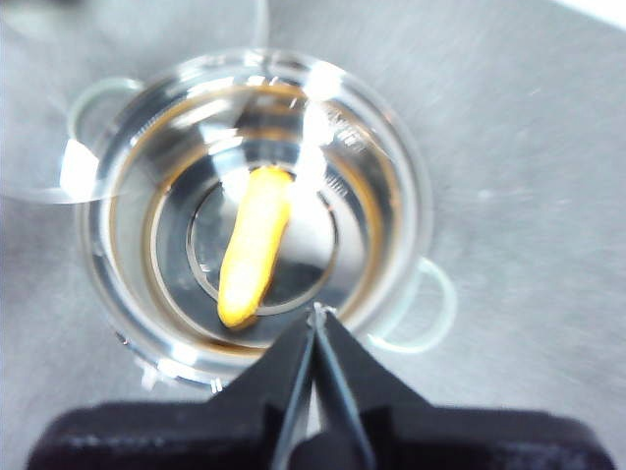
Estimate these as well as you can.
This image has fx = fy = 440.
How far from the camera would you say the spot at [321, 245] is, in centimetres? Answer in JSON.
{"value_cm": 41}
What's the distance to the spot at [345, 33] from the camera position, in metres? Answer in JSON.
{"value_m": 0.51}
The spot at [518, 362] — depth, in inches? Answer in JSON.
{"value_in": 17}
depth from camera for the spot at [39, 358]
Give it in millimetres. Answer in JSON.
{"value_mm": 405}
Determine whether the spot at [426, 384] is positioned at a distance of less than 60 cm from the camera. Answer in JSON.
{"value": true}
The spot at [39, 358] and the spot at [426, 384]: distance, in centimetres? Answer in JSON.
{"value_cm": 35}
